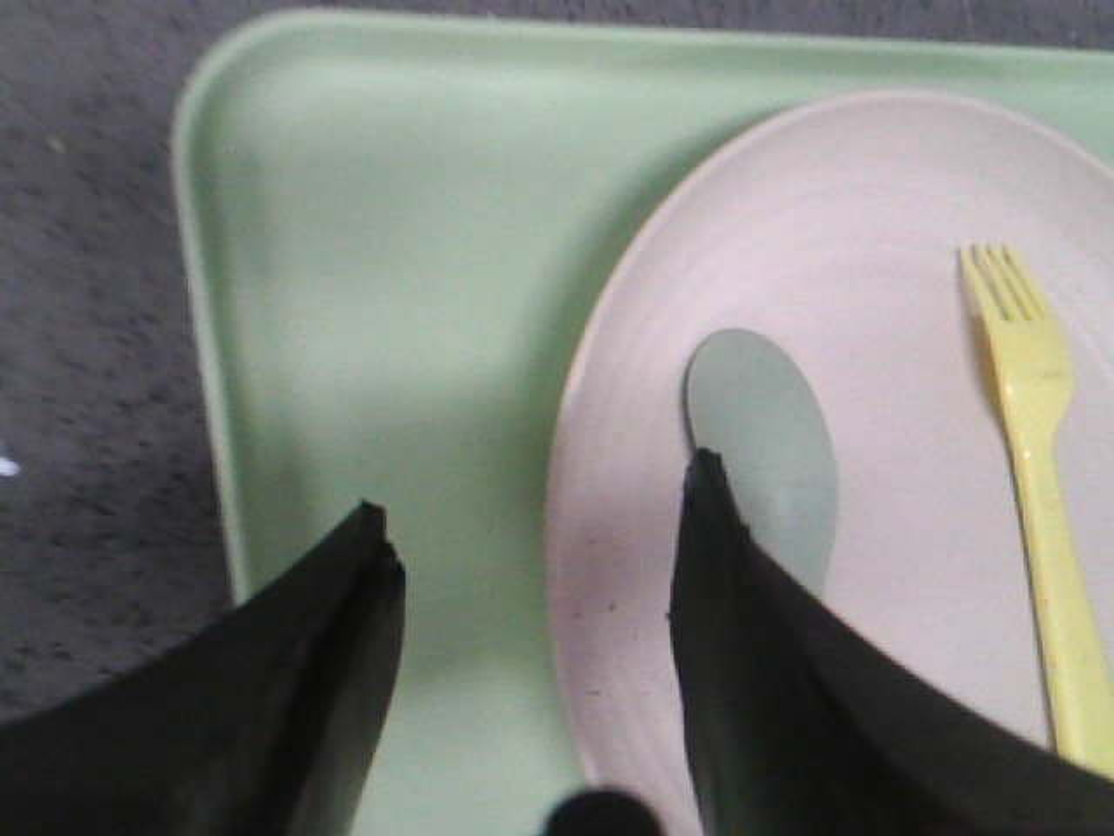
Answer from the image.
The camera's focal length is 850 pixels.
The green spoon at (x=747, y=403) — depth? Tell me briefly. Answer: About 0.209 m.
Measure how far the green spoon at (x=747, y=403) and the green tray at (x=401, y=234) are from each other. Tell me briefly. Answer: 0.092 m
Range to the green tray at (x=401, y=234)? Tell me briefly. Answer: Looks like 0.198 m.
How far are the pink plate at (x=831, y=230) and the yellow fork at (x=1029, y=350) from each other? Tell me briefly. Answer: Just about 0.074 m.
